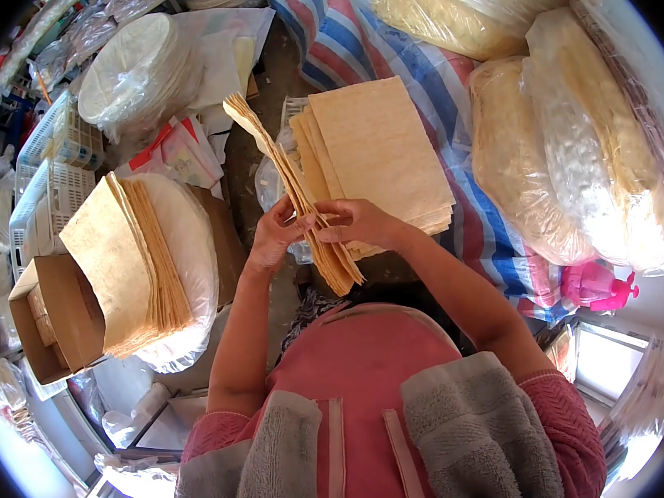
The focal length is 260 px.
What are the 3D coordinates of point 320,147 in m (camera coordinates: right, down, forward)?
(-0.030, -0.271, 0.648)

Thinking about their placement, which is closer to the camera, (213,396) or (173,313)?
(213,396)

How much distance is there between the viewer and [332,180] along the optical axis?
2.131ft

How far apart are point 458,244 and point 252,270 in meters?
0.802

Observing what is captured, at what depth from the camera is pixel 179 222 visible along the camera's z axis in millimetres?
576

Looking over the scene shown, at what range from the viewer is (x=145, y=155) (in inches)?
37.61

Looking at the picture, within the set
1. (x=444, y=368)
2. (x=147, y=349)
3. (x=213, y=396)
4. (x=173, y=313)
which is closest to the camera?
(x=444, y=368)

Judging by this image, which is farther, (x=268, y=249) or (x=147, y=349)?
(x=147, y=349)

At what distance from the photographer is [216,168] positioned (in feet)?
3.370

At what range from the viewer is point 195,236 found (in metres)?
0.572

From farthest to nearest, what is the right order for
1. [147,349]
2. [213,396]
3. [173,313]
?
[147,349] → [173,313] → [213,396]

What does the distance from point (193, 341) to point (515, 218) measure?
3.117 ft

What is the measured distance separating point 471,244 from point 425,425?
0.858 m

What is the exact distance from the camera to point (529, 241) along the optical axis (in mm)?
543

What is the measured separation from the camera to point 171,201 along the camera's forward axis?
1.899ft

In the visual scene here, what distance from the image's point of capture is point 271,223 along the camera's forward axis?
0.376 m

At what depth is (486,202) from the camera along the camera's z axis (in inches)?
26.21

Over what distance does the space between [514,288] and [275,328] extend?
4.142 ft

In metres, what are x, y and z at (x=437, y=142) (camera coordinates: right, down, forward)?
(0.343, -0.351, 0.737)

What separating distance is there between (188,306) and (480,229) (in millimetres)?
947

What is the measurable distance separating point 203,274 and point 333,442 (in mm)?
527

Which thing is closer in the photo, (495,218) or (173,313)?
(173,313)

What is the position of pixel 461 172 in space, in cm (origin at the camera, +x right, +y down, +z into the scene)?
(40.1, -23.8, 69.9)
